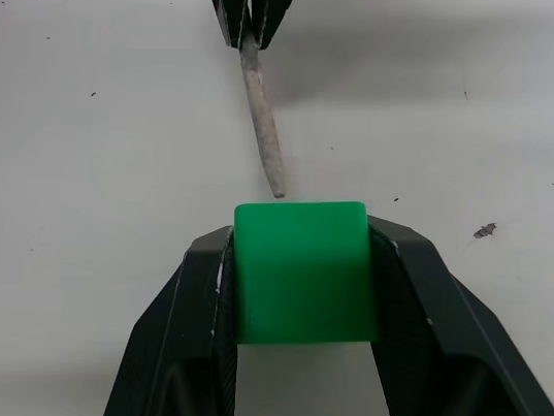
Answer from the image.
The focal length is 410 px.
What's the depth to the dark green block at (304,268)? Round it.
Relative to the camera, the dark green block at (304,268) sits at a depth of 0.08 m.
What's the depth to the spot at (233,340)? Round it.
Relative to the camera, the spot at (233,340) sits at a depth of 0.08 m.
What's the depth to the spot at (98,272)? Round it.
Relative to the camera, the spot at (98,272) sits at a depth of 0.10 m.
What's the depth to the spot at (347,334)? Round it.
Relative to the camera, the spot at (347,334) sits at a depth of 0.08 m.
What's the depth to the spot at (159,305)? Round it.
Relative to the camera, the spot at (159,305) sits at a depth of 0.07 m.
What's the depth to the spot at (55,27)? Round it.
Relative to the camera, the spot at (55,27) sits at a depth of 0.13 m.
